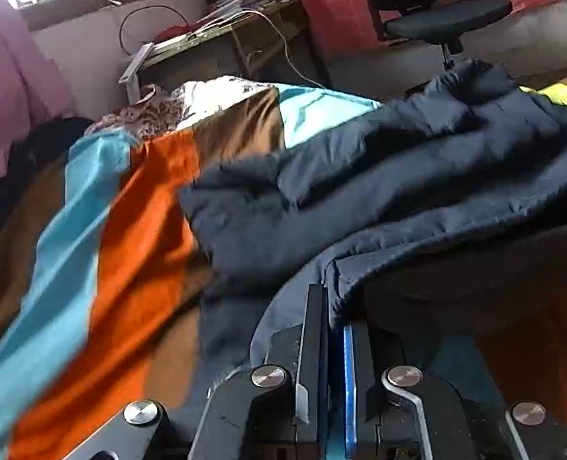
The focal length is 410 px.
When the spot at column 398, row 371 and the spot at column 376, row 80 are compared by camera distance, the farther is the spot at column 376, row 80.
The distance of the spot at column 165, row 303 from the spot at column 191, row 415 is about thirty-seven centimetres.
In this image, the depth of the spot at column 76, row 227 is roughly fifty-one centimetres.
